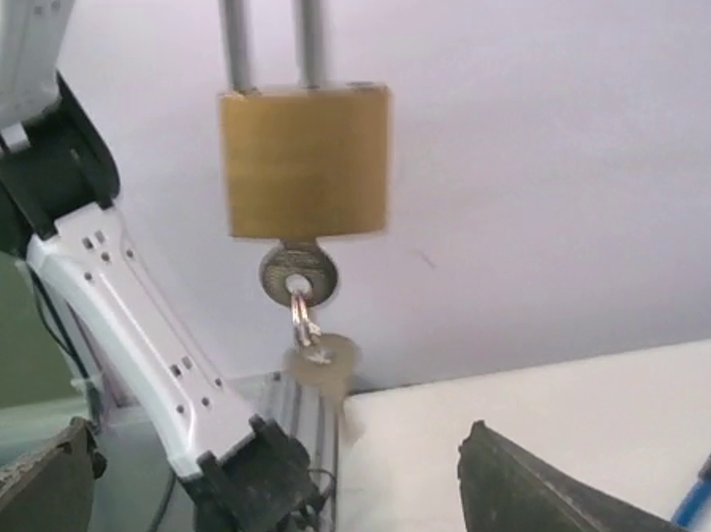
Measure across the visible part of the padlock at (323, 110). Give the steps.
Physical size ≈ 3.1 cm
Endpoints: (220, 113), (389, 109)
Size in the image = √((389 − 220)² + (113 − 109)²) = 169 px
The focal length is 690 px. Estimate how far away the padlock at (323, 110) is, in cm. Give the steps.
Depth = focal length × physical size ÷ size in the image = 690 × 3.1 ÷ 169 = 12.7 cm
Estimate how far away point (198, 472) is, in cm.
47.0
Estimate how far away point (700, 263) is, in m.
0.71
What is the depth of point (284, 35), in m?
0.63
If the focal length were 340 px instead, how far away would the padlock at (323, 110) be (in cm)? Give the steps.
Depth = focal length × physical size ÷ size in the image = 340 × 3.1 ÷ 169 = 6.2 cm
